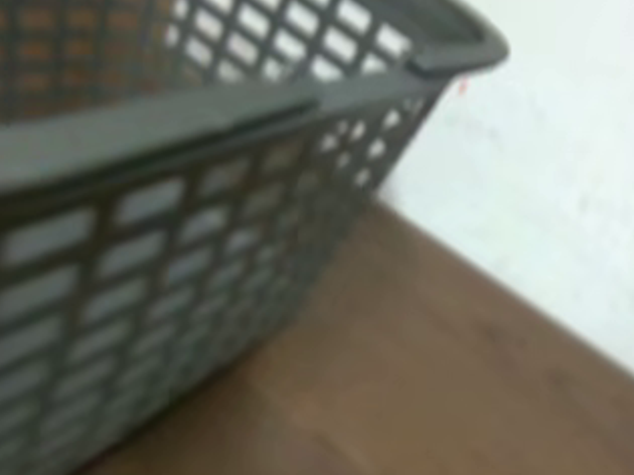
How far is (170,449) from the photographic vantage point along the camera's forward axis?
42.4cm

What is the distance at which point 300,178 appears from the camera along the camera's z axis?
0.313 metres

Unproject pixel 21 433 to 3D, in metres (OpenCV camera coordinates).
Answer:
(-0.113, 0.077, 0.271)

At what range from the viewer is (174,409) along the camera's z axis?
17.70 inches

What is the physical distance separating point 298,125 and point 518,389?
1.484 feet

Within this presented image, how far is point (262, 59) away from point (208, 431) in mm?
274

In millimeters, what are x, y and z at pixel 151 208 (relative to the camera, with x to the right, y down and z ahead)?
(-54, -9, 234)

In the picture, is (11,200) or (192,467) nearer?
(11,200)

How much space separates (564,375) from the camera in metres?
0.636

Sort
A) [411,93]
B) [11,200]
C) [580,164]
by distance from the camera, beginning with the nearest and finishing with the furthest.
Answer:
1. [11,200]
2. [411,93]
3. [580,164]

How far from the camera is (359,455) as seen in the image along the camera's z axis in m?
0.468

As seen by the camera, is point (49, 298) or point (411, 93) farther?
point (411, 93)

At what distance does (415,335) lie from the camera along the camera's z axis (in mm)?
605

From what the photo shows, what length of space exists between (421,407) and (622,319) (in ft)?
0.973

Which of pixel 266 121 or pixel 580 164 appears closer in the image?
pixel 266 121

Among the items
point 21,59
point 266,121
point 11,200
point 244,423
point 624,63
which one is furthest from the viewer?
point 624,63

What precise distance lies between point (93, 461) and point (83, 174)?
0.976ft

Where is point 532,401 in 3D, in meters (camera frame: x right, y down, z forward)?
(0.202, 0.155, 0.585)

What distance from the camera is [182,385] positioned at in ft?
1.296

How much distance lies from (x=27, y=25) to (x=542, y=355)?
527 millimetres

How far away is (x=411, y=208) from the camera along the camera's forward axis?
766 mm

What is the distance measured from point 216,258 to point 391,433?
264mm

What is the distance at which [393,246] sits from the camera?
713 mm
